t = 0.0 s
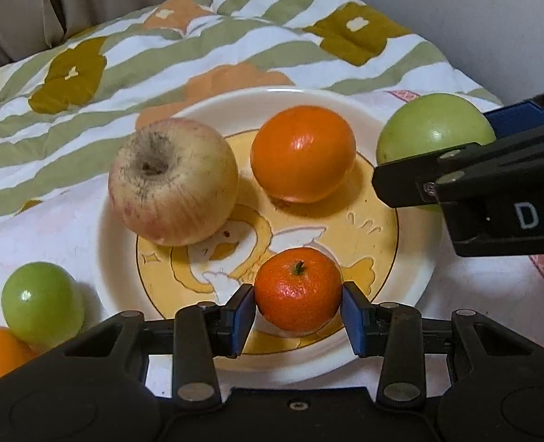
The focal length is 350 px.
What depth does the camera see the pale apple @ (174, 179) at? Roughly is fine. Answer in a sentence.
I'd say 162 mm.
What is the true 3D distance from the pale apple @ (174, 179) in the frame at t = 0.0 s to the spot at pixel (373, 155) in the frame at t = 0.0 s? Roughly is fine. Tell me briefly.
Around 129 mm.
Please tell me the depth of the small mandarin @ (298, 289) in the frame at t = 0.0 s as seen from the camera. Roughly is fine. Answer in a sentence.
It's roughly 134 mm from the lens.
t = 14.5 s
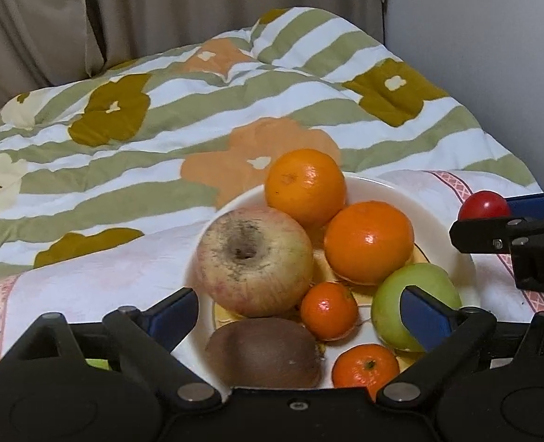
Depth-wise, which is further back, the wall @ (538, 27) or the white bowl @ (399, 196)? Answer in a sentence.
The wall is further away.
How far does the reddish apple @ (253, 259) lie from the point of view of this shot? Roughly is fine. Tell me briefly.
Somewhere near 198 mm.
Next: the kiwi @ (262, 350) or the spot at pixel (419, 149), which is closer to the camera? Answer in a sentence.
That would be the kiwi @ (262, 350).
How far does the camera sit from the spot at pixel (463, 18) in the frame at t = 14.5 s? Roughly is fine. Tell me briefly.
Estimated at 739 mm.
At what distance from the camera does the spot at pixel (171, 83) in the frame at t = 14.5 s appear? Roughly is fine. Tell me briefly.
Looks like 751 mm.
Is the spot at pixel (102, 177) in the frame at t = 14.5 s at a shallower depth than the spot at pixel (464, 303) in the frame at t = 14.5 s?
No.
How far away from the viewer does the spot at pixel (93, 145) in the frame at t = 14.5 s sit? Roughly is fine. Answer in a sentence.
It's roughly 754 mm from the lens.
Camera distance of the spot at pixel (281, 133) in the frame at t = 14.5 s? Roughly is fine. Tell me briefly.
About 652 mm from the camera.
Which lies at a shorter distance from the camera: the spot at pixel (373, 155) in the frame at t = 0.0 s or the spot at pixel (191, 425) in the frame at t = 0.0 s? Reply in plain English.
The spot at pixel (191, 425) in the frame at t = 0.0 s, it seems.
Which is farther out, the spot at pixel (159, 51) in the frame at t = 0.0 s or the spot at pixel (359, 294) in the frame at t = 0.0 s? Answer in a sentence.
The spot at pixel (159, 51) in the frame at t = 0.0 s is deeper.
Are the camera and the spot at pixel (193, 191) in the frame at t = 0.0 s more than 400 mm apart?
No.
